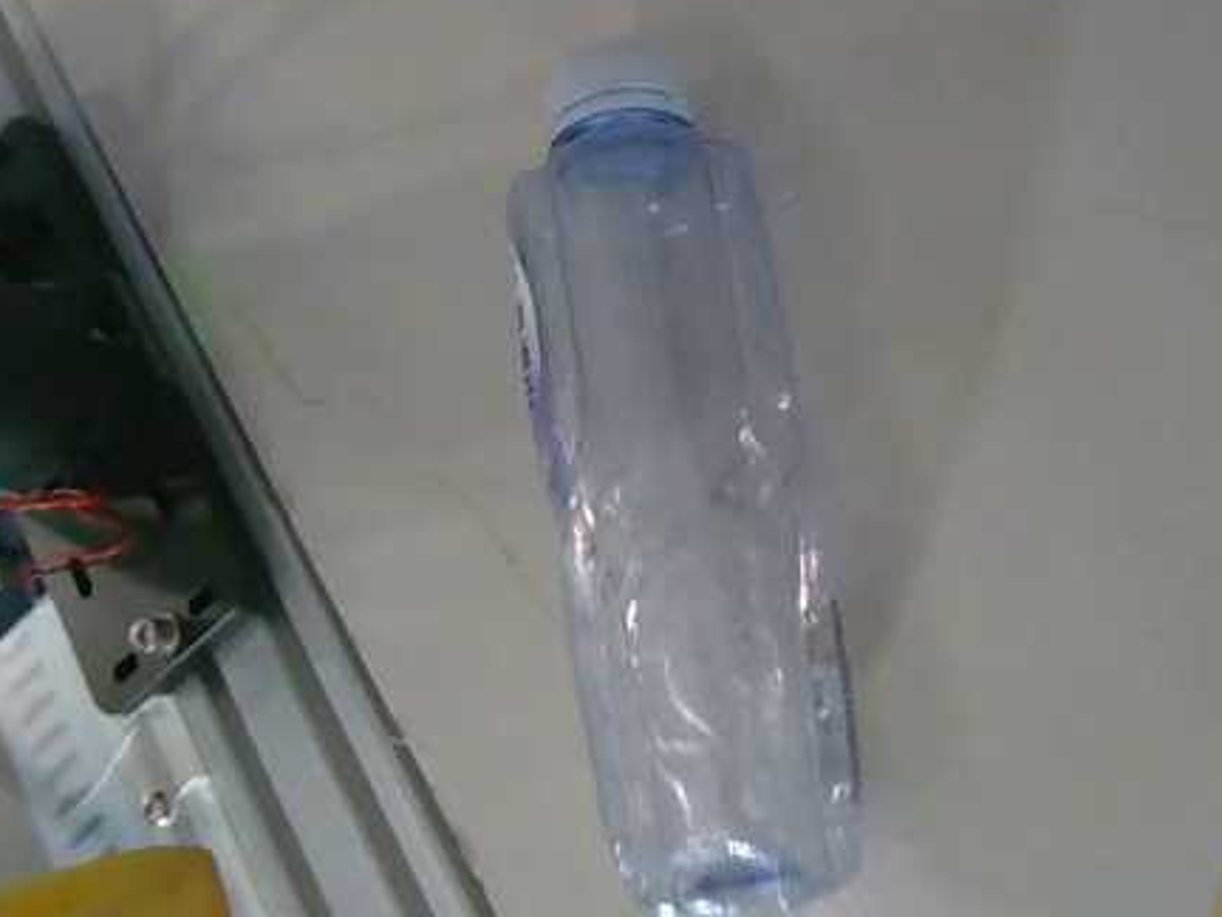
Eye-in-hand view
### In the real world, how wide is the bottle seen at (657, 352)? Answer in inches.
It's about 2.0 inches across.

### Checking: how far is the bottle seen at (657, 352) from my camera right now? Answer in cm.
Estimated at 22.4 centimetres.

